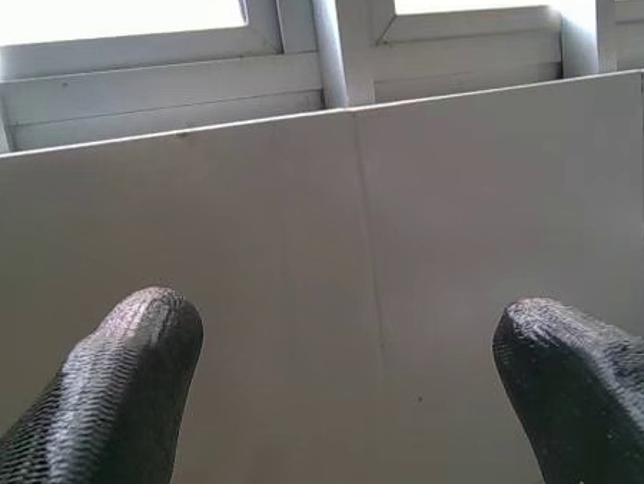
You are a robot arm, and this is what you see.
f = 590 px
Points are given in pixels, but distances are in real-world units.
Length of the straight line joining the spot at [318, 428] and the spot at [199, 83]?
200 mm.

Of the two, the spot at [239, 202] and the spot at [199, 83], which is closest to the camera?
The spot at [239, 202].

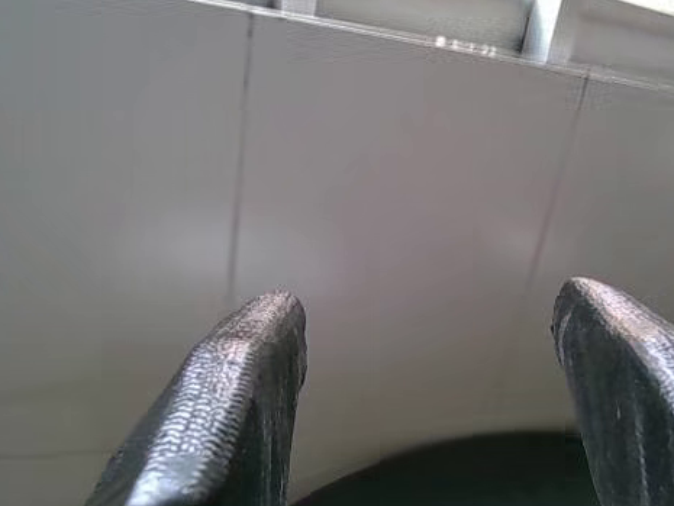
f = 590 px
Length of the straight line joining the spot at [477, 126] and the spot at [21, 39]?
222 mm.

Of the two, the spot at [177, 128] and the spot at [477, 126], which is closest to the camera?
The spot at [177, 128].

